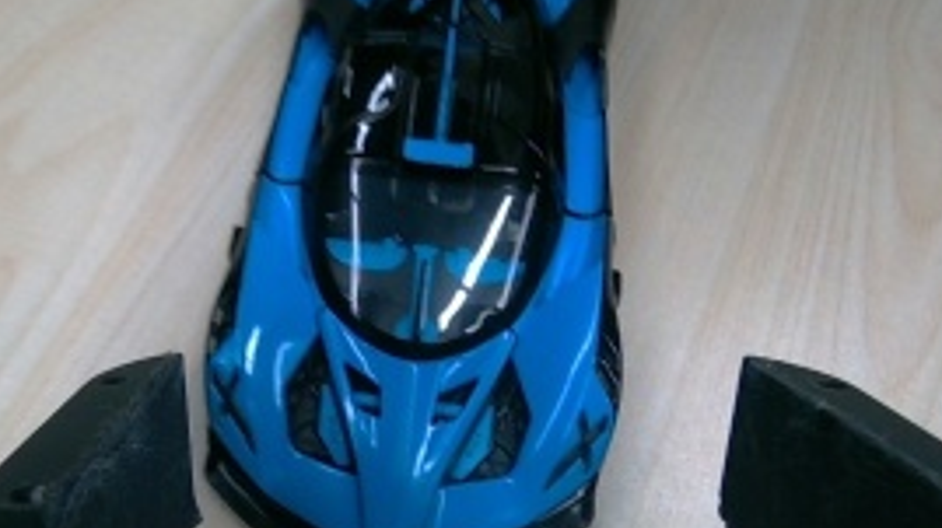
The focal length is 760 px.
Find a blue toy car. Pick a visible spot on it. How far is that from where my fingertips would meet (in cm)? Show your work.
Where the fingertips would meet: pixel (457, 400), depth: about 11.4 cm
Blue toy car: pixel (414, 337), depth: about 12.2 cm
Forward = object depth - fingertip depth = 12.2 - 11.4 = 0.8 cm
Right of the fingertips: about -0.6 cm
Down from the fingertips: about -0.9 cm
Distance = sqrt(forward^2 + right^2 + down^2) = sqrt(0.8^2 + (-0.6)^2 + (-0.9)^2) = 1.3 cm
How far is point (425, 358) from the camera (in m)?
0.12
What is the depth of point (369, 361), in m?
0.12
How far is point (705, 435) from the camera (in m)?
0.14
